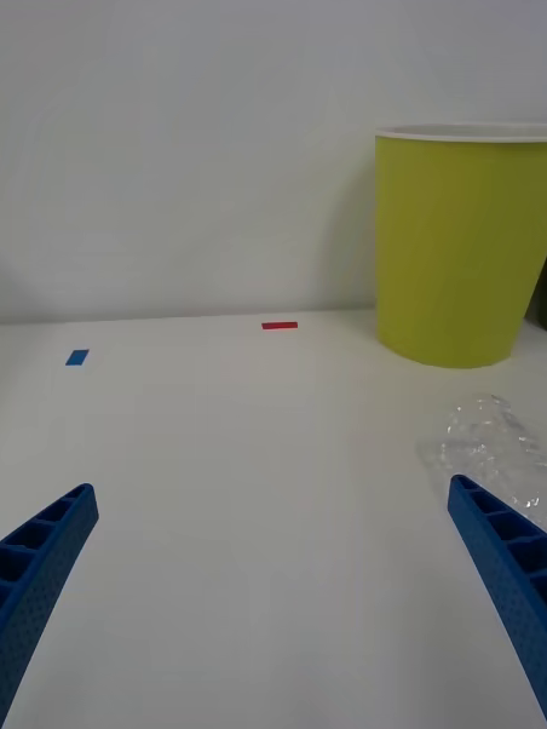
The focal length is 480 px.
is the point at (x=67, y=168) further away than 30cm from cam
yes
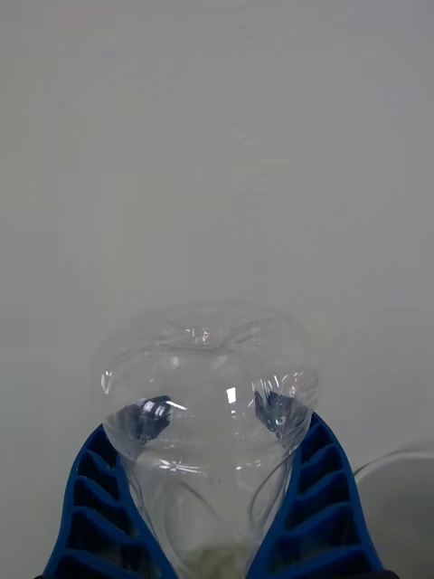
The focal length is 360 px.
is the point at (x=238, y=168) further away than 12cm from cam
yes
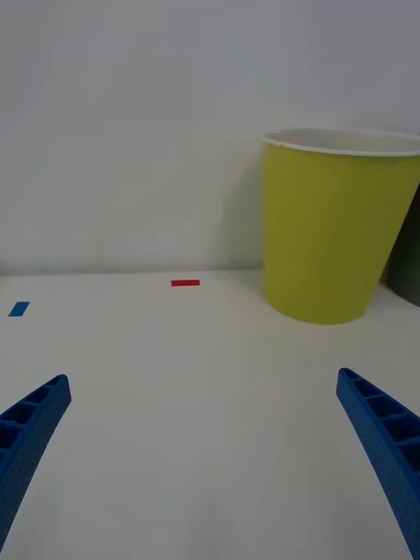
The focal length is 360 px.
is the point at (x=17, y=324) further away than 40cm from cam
yes
